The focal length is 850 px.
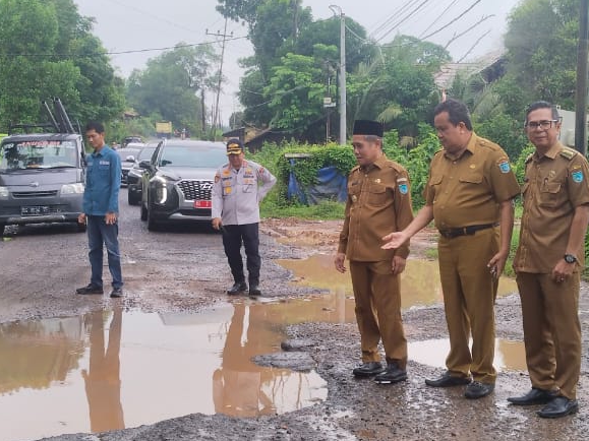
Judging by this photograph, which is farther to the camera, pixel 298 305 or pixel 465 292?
pixel 298 305

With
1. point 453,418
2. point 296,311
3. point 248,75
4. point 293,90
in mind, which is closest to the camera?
point 453,418

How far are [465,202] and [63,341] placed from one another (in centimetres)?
354

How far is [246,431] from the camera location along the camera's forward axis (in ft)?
14.8

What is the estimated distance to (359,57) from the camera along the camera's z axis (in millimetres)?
40150

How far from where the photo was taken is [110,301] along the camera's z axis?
338 inches

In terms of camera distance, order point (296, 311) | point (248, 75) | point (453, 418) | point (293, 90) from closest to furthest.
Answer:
point (453, 418), point (296, 311), point (293, 90), point (248, 75)

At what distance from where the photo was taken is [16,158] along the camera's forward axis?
15.0 meters

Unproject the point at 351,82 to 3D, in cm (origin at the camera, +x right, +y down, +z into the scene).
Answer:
(239, -581, 3599)

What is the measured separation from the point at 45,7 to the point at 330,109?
17590 millimetres

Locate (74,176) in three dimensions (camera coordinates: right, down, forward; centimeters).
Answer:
(-390, -78, 1495)

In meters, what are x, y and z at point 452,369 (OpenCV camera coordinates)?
(1.02, 0.96, 5.47)

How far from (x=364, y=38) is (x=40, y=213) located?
28.4 meters

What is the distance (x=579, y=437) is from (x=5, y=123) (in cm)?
4293

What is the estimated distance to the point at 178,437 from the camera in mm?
4356

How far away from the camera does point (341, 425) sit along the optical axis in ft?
15.2

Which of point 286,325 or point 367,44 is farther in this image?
point 367,44

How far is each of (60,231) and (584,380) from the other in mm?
11807

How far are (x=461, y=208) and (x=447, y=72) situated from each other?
3518 centimetres

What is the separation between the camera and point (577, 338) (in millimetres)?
4850

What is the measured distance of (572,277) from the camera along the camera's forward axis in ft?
15.8

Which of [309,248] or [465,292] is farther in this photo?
[309,248]

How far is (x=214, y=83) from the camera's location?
78.7 meters
